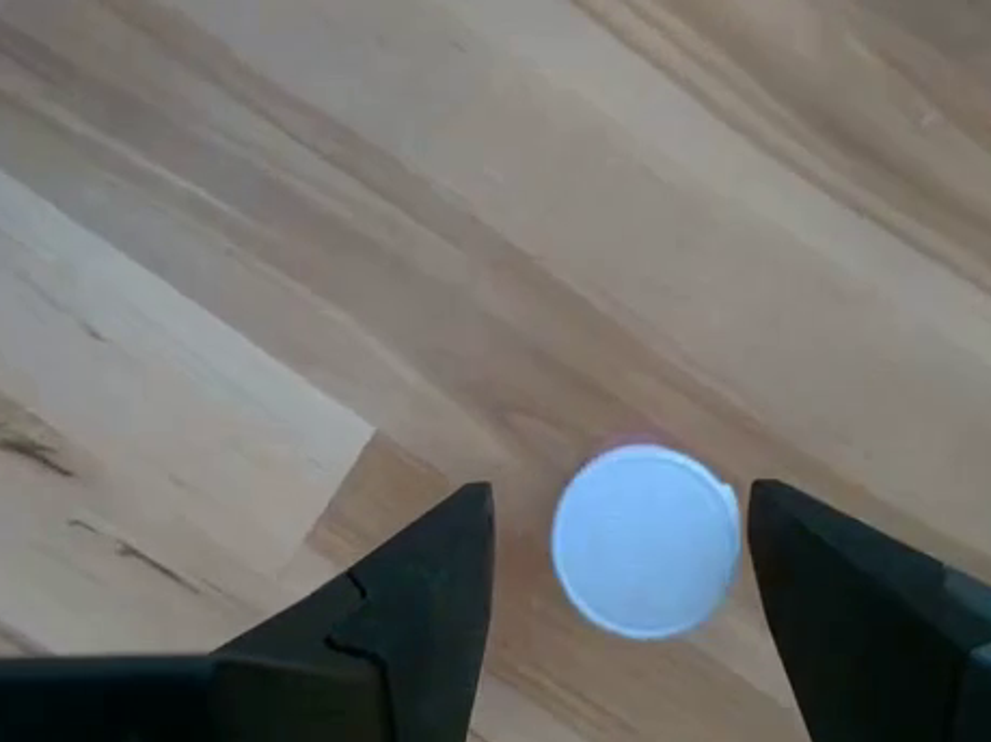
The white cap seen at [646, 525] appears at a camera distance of 9.9 centimeters.
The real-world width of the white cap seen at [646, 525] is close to 2.6 centimeters.
